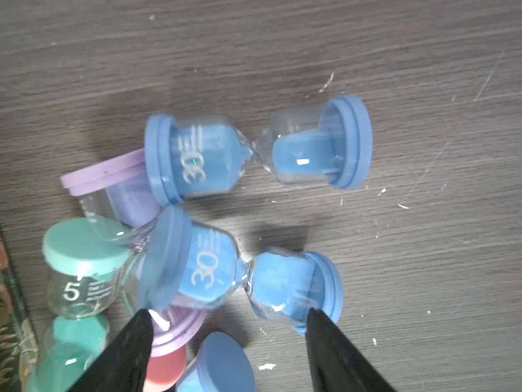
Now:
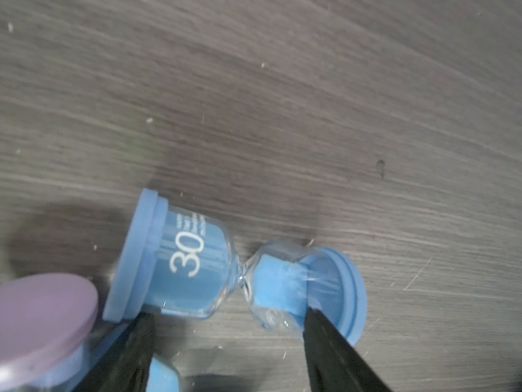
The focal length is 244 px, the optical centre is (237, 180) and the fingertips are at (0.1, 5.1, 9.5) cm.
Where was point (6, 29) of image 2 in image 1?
out of view
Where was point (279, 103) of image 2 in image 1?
out of view
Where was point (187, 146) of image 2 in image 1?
[186, 26]
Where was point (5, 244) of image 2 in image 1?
[95, 147]
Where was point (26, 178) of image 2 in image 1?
[91, 95]
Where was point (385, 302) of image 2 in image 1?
[450, 122]
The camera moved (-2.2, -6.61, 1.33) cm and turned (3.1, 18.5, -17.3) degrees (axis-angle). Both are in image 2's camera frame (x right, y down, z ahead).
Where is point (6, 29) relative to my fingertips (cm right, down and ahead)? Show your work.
Match in image 1: out of view, so can't triangulate
Depth: about 8.6 cm
Right of the camera: about -8.2 cm
Down from the camera: about -5.0 cm
Offset = (right, down, depth) - fingertips = (-8.2, -5.0, 8.6) - (0.1, 5.1, 9.5) = (-8.3, -10.1, -0.9) cm
Would closing now pinch that exact spot? no
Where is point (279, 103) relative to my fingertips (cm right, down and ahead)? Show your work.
Match in image 1: out of view, so can't triangulate
Depth: about 11.5 cm
Right of the camera: about 2.0 cm
Down from the camera: about -3.4 cm
Offset = (right, down, depth) - fingertips = (2.0, -3.4, 11.5) - (0.1, 5.1, 9.5) = (1.9, -8.5, 2.0) cm
Would closing now pinch that exact spot? no
